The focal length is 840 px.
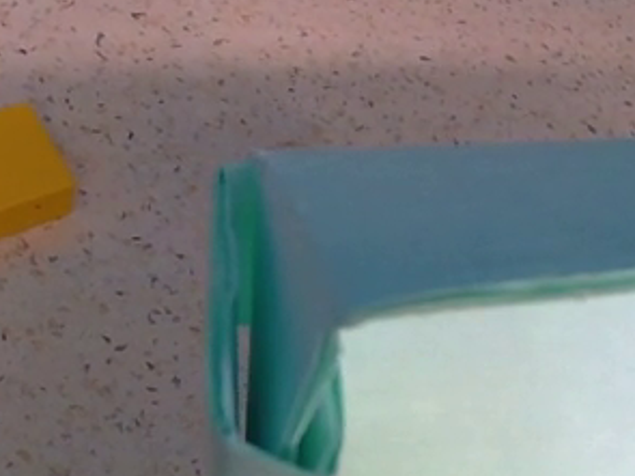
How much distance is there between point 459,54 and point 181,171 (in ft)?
0.435

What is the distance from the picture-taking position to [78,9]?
284 millimetres

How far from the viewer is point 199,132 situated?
27.5 cm

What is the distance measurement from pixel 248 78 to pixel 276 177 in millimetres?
219

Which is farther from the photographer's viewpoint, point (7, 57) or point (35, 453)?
point (7, 57)

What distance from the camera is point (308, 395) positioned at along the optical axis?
0.060 meters

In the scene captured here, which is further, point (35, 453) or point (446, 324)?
point (35, 453)

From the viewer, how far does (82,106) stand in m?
0.264

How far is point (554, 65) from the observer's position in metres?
0.354

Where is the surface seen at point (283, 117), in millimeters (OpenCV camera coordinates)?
(-12, -41, 290)

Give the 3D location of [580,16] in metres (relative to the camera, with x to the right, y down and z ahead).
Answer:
(0.112, -0.095, 0.378)

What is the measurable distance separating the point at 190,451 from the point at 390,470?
132mm

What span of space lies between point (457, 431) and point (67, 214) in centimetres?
17.3

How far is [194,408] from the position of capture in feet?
0.733

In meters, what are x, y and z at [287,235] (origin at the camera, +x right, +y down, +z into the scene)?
(-0.003, 0.000, 0.072)

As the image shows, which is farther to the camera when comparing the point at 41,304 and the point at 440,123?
the point at 440,123

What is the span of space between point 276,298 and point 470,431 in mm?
36

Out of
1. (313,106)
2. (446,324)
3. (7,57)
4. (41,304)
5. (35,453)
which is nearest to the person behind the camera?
(446,324)

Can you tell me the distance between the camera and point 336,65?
1.024 ft

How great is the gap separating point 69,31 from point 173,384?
12.9 centimetres

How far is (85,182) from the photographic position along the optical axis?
0.250m

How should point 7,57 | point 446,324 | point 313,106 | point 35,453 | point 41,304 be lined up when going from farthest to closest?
point 313,106 → point 7,57 → point 41,304 → point 35,453 → point 446,324

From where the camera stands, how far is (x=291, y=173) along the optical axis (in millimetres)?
82
